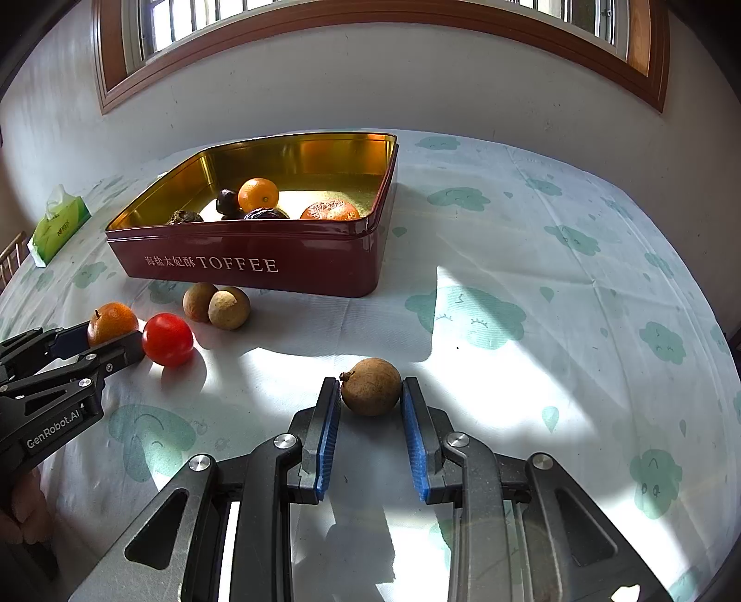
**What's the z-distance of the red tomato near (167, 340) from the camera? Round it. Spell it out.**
twelve centimetres

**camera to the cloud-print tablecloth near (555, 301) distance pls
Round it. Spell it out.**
sixteen centimetres

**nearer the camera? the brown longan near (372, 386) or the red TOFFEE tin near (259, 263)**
the brown longan

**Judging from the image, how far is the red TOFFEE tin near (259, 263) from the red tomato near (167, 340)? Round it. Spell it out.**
seven centimetres

